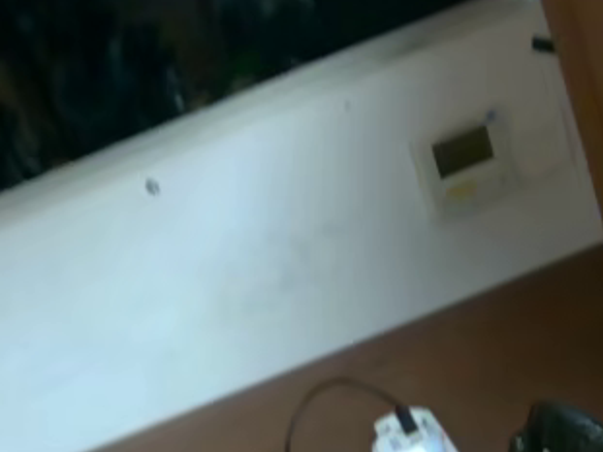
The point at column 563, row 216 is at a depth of 96.0 cm.
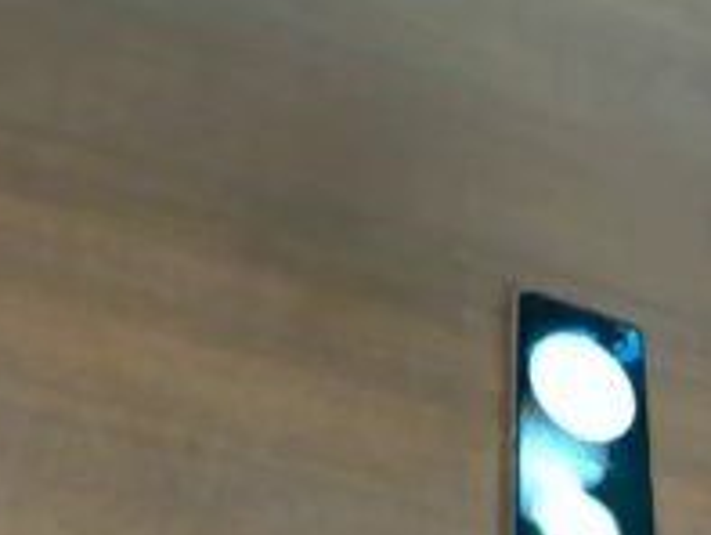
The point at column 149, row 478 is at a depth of 45.7 cm.
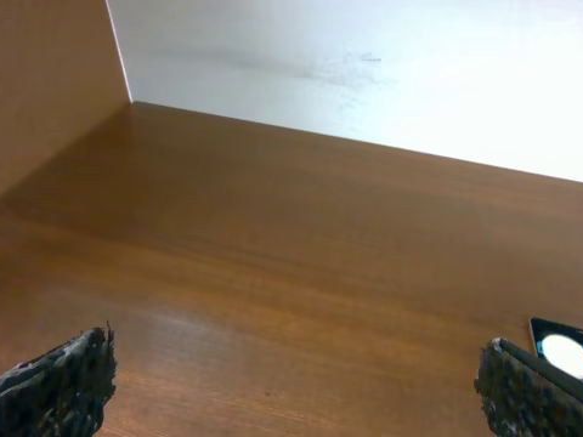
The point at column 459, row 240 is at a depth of 60.4 cm.
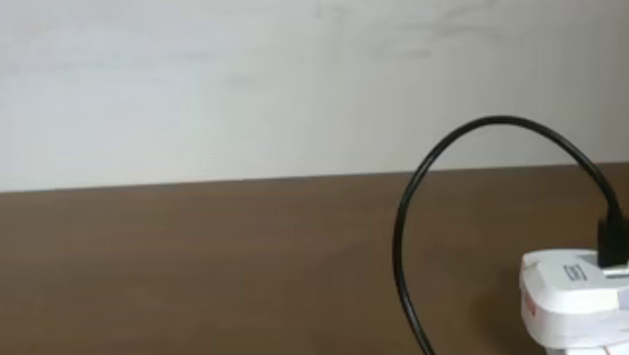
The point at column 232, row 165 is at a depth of 62.8 cm.
